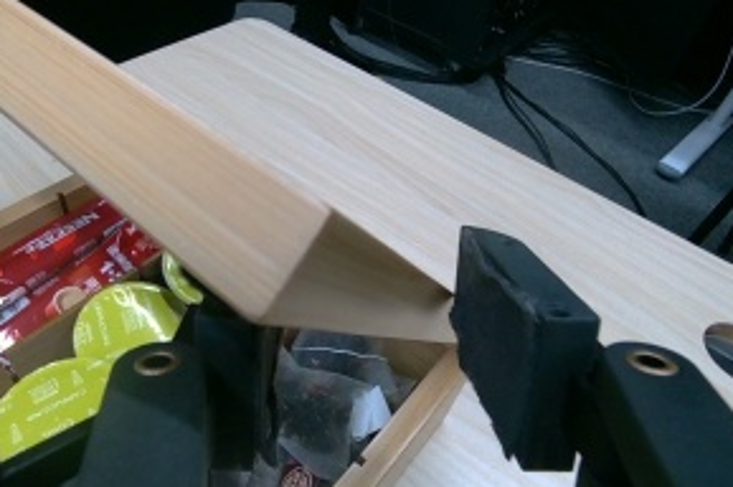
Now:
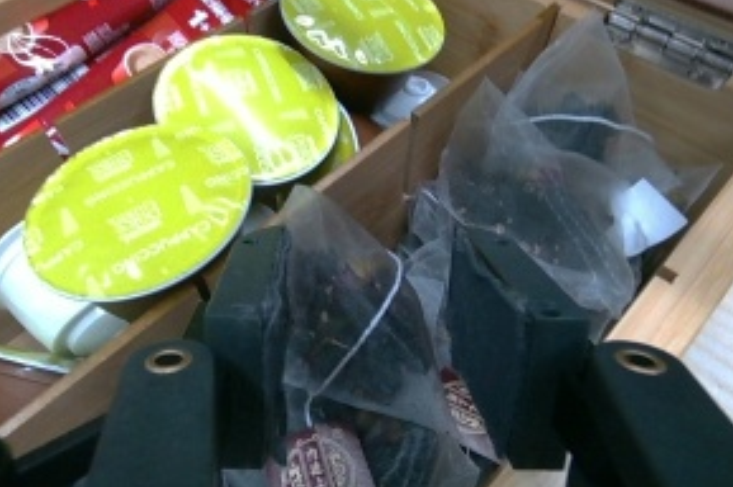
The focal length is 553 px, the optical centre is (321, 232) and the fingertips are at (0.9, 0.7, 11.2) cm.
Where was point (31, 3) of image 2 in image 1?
out of view
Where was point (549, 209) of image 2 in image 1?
[313, 413]
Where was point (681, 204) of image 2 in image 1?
[391, 403]
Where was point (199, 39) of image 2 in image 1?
[107, 284]
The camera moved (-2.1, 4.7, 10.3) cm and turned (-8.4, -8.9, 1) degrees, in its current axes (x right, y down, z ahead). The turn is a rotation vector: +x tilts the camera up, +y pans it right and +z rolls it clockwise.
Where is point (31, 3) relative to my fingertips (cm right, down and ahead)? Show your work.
In image 1: out of view, so can't triangulate
Depth ≈ 19.1 cm
Right of the camera = (x - centre x) · depth / focal length = (31 - 321) · 19.1 / 553 = -10.0 cm
Down from the camera = (y - centre y) · depth / focal length = (3 - 232) · 19.1 / 553 = -7.9 cm
From the fingertips = (right, down, depth) - fingertips = (-10.0, -7.9, 19.1) - (0.9, 0.7, 11.2) = (-10.9, -8.6, 7.9) cm
Is that point where the fingertips would close? no
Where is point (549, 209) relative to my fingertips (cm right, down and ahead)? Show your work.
In image 1: (313, 413)
Lens distortion: small
With the camera's turn undone = (313, 413) rotated by (8.4, 8.9, -1) degrees = (401, 327)
Shift in x = 401 - 549 = -148 px
Pixels from centre = 401 - 321 = 80 px
Depth = (focal length · move right - pixels from centre · move ahead) / shift = (553 · (-2.1) - 80 · 10.3) / (-148) = (-1161.3 - 824) / (-148) = -1985.3 / (-148) = 13.4 cm
Right of the camera = (x - centre x) · depth / focal length = (549 - 321) · 13.4 / 553 = 5.5 cm
Down from the camera = (y - centre y) · depth / focal length = (209 - 232) · 13.4 / 553 = -0.6 cm
From the fingertips = (right, down, depth) - fingertips = (5.5, -0.6, 13.4) - (0.9, 0.7, 11.2) = (4.6, -1.3, 2.2) cm
Is that point where the fingertips would close? no
